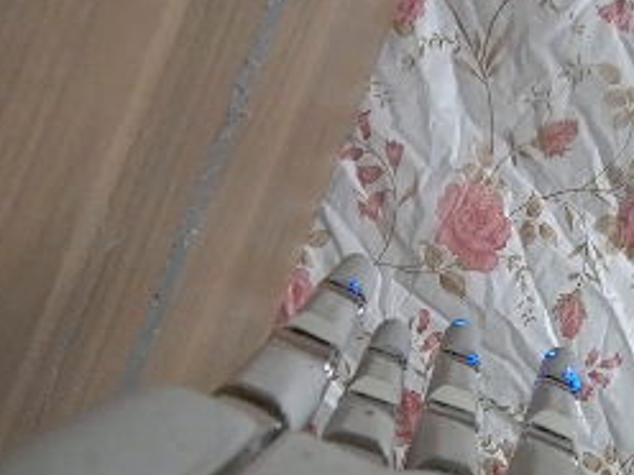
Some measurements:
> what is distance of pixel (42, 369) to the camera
9.9 inches
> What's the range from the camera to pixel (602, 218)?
21.1 inches
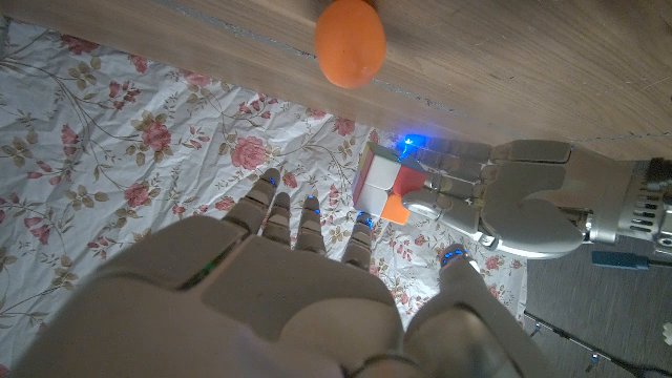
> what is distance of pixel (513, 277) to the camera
37.4 inches
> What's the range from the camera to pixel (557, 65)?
11.0 inches
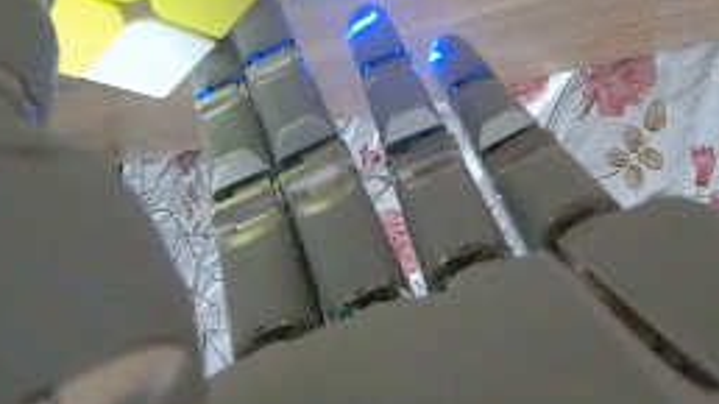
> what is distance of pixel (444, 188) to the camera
4.7 inches
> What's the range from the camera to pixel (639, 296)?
2.8 inches
